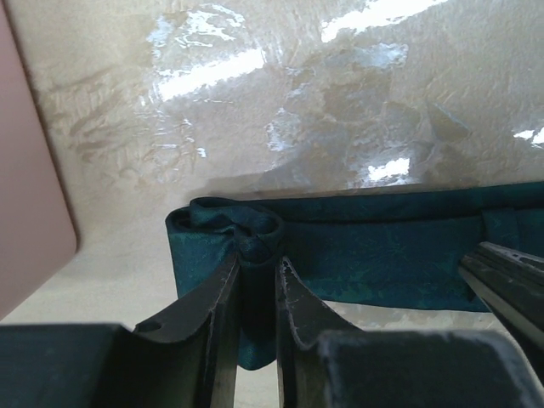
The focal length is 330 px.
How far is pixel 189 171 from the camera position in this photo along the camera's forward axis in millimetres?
172

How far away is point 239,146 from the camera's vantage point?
0.16 metres

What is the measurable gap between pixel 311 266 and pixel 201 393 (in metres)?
0.11

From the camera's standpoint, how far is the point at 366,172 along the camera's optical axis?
0.15 meters

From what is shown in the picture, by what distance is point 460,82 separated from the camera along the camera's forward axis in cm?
13.3

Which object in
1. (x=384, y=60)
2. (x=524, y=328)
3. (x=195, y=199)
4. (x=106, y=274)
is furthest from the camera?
(x=106, y=274)

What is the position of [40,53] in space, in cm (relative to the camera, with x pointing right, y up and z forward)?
(-11.7, 7.6, 16.2)

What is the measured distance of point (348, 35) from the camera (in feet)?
0.44

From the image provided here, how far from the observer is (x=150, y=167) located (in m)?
0.17

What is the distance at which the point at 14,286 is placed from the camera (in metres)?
0.17

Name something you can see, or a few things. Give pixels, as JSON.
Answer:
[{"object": "band", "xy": [391, 255]}, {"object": "tie", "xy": [255, 242]}]

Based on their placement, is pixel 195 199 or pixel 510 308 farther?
pixel 195 199

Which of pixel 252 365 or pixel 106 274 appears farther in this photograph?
pixel 106 274

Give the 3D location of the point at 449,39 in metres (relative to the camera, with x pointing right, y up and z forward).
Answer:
(0.067, 0.065, 0.128)

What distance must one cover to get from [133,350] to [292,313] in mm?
51

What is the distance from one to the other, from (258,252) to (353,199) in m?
0.06

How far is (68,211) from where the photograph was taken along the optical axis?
0.20 m

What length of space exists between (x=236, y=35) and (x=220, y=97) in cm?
2.7
